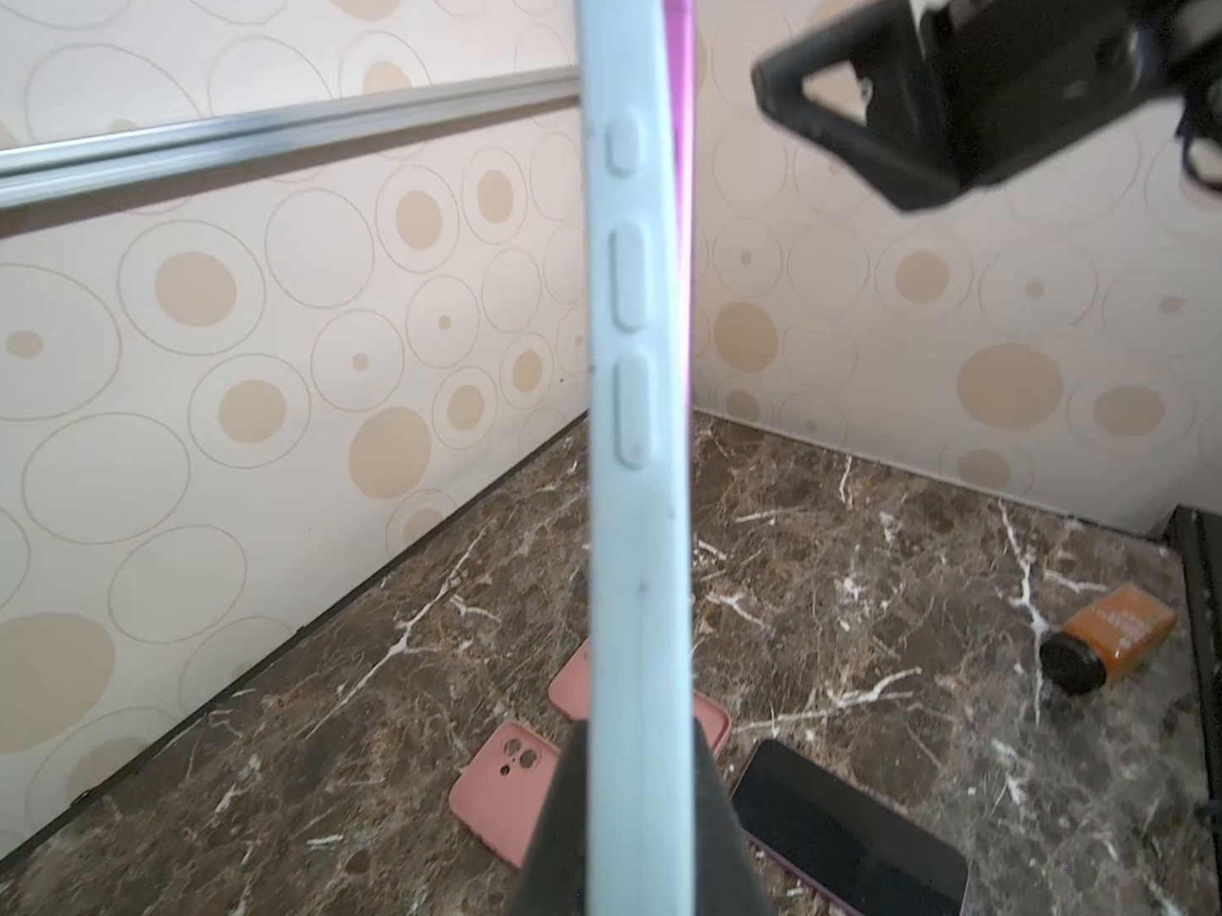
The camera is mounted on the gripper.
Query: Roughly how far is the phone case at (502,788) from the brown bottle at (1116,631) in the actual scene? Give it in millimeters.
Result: 499 mm
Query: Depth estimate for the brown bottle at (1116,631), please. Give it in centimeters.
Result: 44.8 cm
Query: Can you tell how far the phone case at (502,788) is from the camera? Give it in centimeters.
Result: 43.2 cm
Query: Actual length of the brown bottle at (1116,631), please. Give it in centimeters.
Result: 11.1 cm
